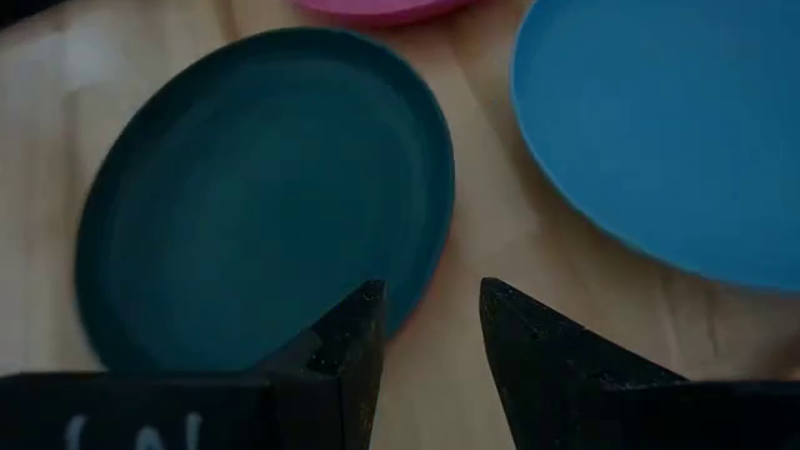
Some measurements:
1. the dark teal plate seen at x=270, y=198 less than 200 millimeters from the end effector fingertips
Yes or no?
yes
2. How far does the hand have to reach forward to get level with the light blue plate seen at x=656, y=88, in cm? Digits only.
11.6
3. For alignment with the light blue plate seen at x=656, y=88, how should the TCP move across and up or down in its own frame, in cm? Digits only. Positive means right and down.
(11.6, -5.4)
